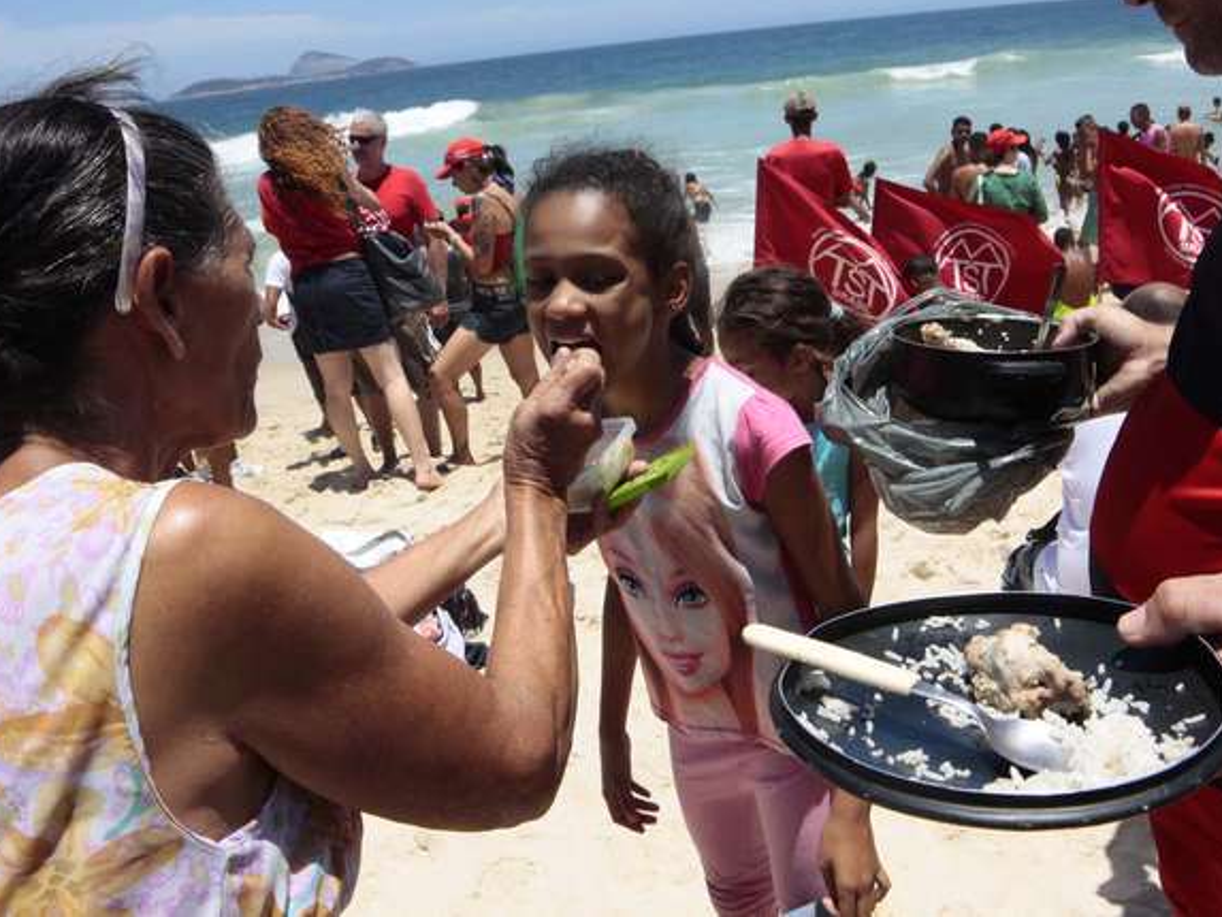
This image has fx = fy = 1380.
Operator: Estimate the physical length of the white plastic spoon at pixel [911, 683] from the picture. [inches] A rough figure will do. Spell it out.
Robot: eight inches
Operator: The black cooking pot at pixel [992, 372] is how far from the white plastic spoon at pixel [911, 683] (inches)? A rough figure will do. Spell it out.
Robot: thirteen inches
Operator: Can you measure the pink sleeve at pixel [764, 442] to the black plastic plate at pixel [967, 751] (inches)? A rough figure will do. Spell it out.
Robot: sixteen inches
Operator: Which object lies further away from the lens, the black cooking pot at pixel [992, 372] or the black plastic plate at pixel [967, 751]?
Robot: the black cooking pot
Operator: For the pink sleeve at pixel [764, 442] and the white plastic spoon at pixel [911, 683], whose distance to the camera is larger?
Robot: the pink sleeve
